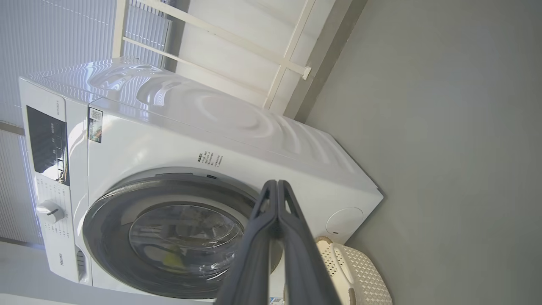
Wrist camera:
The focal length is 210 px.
Let me know the depth of point <78, 167>. (Unit: centimeters)
39.7

Let me know the depth of point <64, 21>. (Unit: centimeters)
101.2

Let me know the depth of point <480, 236>. (Unit: centimeters)
34.7

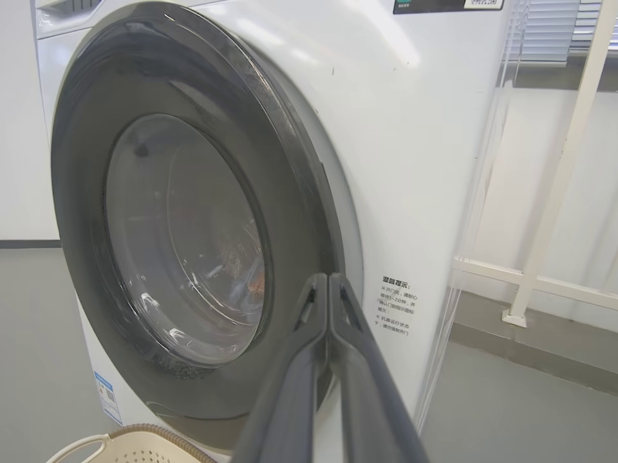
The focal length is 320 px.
Let me know the depth of point <211, 435>. (Unit: centimeters)
33.9

Let me know the depth of point <13, 155>. (Unit: centimeters)
125.5

Let me know the depth of point <597, 393>. (Unit: centimeters)
82.3

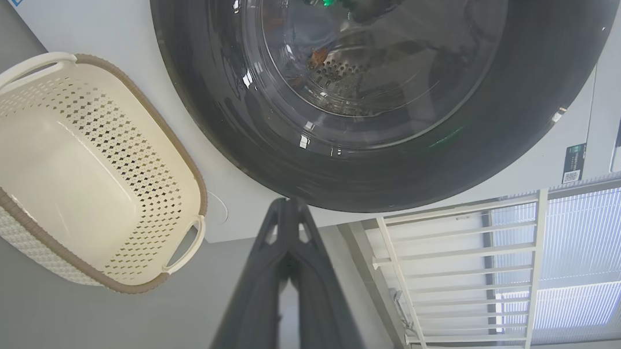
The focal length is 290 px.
Let me know the depth of point <83, 170>. (Unit: centimeters)
43.6

Let me know the depth of point <455, 241>. (Unit: centimeters)
174.6

Let me know the depth of point <493, 187>. (Unit: centimeters)
43.8

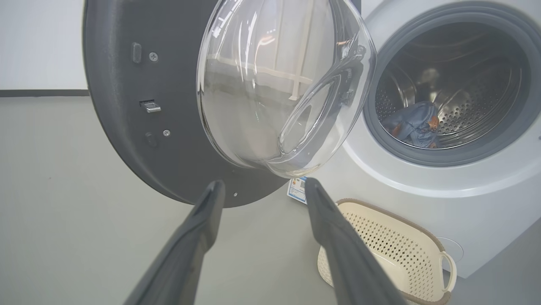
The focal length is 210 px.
Let me know the depth of point <395, 20>. (Unit: centimeters)
41.2

Let me know the depth of point <66, 267>. (Unit: centimeters)
47.0

Let me know the depth of point <126, 239>. (Unit: centimeters)
55.8

